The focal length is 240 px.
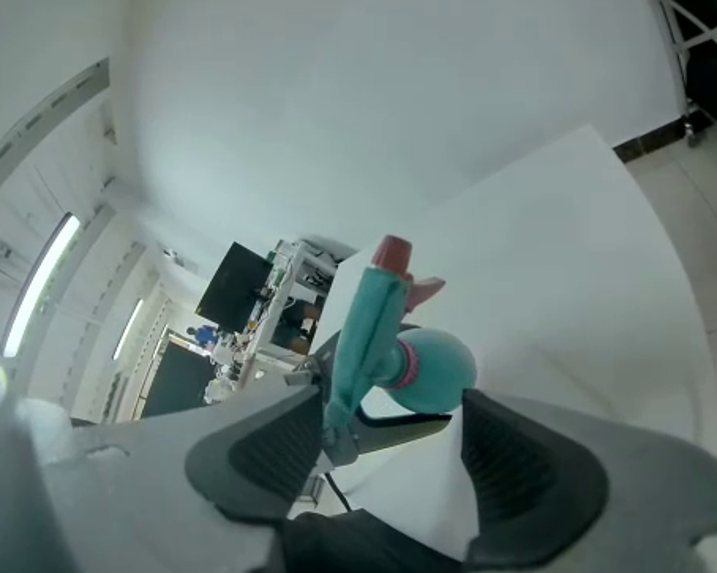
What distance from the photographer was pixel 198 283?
3.46 metres

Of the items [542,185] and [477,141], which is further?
[477,141]

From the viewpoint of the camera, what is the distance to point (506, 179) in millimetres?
377

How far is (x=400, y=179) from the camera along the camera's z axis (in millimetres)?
1208

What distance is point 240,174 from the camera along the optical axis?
1.45 m

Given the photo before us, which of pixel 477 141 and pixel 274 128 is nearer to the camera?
pixel 477 141

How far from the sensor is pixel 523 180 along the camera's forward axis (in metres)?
0.34

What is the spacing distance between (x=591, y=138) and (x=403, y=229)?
1.501 ft

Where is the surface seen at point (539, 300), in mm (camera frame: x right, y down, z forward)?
(223, 21, 248)

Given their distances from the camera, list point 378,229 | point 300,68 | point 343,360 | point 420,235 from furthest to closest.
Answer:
point 378,229 > point 300,68 > point 420,235 > point 343,360

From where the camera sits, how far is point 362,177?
49.76 inches

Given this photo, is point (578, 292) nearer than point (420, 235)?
Yes

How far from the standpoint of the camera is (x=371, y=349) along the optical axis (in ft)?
0.33

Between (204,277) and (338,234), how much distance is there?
254.6 centimetres

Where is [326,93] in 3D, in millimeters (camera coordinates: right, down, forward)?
(-171, -870, 902)

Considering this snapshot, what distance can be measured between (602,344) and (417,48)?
108.0 cm

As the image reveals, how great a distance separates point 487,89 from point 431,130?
304 mm

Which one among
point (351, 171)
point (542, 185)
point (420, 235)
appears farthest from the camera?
point (351, 171)

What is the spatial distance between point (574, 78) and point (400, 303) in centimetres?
122.5

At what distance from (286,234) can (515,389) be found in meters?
1.91

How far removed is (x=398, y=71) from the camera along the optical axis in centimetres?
74.5

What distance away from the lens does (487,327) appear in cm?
29.8

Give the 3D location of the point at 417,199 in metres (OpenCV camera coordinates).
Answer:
(0.336, -0.502, 1.293)
